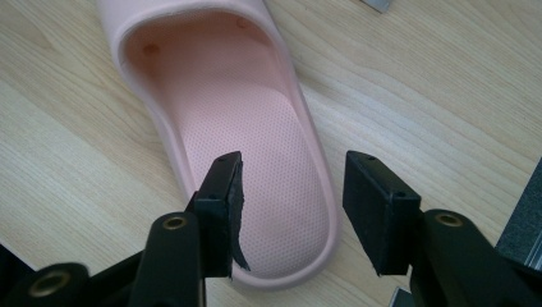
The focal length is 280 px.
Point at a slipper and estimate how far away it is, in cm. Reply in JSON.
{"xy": [202, 60], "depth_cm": 18.4}
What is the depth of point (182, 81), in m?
0.178
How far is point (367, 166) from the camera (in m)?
0.089
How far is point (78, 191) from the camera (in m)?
0.186
